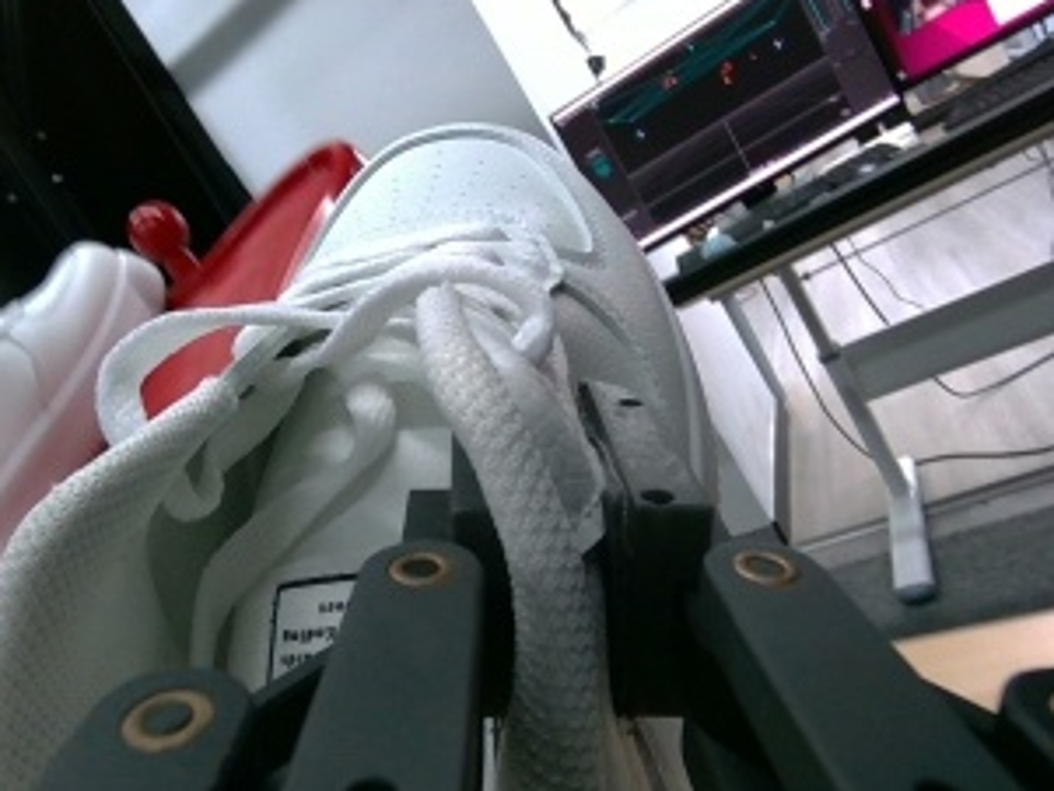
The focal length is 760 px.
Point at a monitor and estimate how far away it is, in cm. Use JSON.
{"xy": [765, 82], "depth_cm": 152.9}
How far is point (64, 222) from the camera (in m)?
1.54
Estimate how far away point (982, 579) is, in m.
1.39
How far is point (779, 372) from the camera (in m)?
2.50
